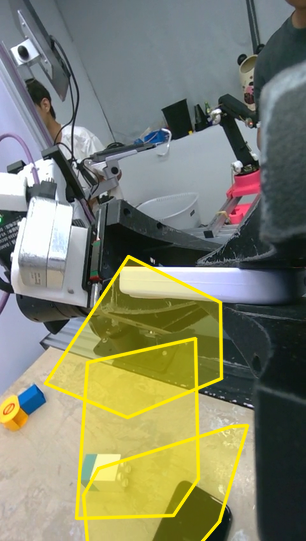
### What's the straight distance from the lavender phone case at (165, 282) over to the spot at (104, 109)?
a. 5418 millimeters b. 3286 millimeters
b

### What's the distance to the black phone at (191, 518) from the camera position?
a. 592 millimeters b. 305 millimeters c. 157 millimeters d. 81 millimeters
b

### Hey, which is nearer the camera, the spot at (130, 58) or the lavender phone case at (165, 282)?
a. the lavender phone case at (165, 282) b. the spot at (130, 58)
a

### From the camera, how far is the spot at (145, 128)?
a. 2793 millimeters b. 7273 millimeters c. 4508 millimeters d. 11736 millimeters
a

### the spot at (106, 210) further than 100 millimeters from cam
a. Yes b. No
a

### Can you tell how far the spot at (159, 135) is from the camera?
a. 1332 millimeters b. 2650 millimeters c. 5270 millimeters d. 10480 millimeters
b

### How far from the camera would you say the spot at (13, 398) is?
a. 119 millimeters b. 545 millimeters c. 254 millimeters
b

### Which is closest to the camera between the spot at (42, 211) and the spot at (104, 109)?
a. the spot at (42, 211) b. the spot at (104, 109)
a

